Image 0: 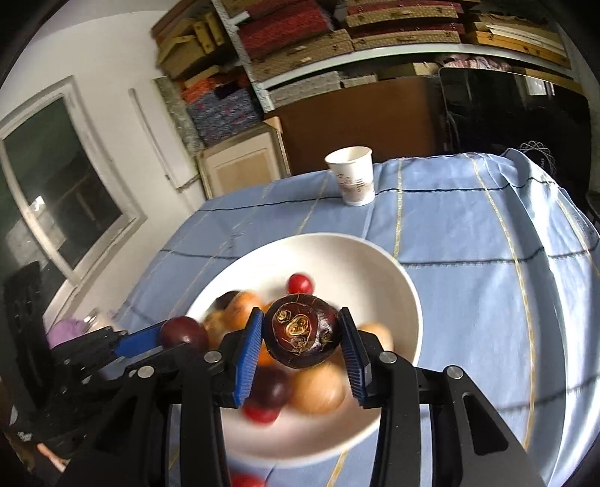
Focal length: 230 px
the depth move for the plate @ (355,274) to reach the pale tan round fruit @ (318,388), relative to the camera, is closer
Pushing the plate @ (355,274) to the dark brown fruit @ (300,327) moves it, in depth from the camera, closer
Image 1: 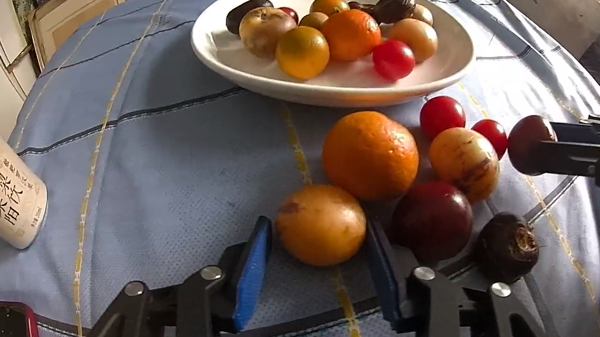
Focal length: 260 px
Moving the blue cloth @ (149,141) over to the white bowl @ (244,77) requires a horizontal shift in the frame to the right.
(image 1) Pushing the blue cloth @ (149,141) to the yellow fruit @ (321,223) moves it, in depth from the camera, closer
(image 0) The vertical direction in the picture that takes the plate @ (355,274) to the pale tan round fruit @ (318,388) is down.
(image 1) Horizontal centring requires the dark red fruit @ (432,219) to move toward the left.
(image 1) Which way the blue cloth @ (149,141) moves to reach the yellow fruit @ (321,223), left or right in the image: right.
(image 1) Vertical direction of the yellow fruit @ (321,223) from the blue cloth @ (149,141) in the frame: down
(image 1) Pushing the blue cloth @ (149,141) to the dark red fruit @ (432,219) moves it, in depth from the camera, closer
